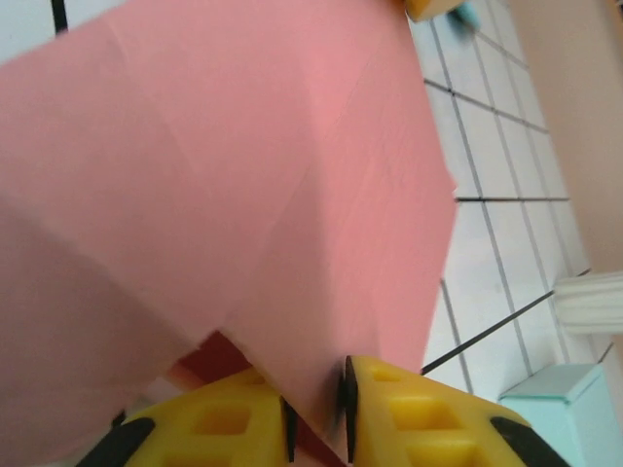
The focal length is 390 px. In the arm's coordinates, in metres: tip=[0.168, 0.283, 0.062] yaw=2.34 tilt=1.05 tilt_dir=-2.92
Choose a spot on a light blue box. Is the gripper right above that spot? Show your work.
Light blue box: at (566, 401)
Where the gripper would land: (210, 382)
Offset right in the picture ≈ 0.222 m
Offset up in the picture ≈ -0.013 m
Picture right, in the arm's axes = (cos(yaw), sin(yaw)) = (cos(2.34), sin(2.34)) = (-0.696, 0.718)
Picture up, in the arm's axes = (-sin(yaw), cos(yaw)) = (-0.718, -0.696)
Move = offset right × picture right + offset up × picture up = 0.222 × (-0.696, 0.718) + (-0.013) × (-0.718, -0.696) = (-0.145, 0.168) m
Goal = tip + move = (0.168, 0.283) + (-0.145, 0.168) = (0.023, 0.451) m
Length of the move = √((-0.145)² + 0.168²) = 0.222 m
Lined up (within 0.02 m)? 0.222 ≥ 0.02, so no
